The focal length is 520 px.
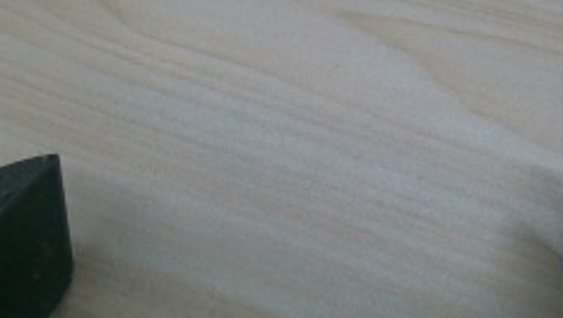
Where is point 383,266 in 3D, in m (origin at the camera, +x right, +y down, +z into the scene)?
(0.019, 0.020, 0.098)

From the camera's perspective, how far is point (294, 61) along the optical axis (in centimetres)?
11.8

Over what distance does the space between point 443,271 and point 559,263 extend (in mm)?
22

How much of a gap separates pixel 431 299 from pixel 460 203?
20 millimetres

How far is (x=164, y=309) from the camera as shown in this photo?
94mm

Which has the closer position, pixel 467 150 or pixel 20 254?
pixel 20 254

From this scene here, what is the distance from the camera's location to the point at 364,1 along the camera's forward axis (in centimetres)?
12.5

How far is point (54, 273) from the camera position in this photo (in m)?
0.079

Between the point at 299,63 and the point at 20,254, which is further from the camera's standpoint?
the point at 299,63

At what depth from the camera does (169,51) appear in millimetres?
118

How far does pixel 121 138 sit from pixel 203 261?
3.2 cm

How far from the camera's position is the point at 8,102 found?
112 mm

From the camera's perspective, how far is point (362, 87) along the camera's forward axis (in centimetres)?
11.5

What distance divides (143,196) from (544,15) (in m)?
0.101

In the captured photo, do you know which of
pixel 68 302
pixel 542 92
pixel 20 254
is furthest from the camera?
pixel 542 92

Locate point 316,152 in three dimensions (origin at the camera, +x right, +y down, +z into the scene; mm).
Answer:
(7, -1, 108)

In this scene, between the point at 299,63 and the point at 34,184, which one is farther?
the point at 299,63

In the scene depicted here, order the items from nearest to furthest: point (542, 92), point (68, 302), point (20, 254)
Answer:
point (20, 254)
point (68, 302)
point (542, 92)

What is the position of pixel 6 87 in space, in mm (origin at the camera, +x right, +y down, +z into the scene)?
(-61, -16, 114)

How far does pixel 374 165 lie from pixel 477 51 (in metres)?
0.039

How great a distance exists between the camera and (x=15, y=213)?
2.62 inches

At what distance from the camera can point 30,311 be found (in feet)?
0.231

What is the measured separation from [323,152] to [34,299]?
0.195 ft
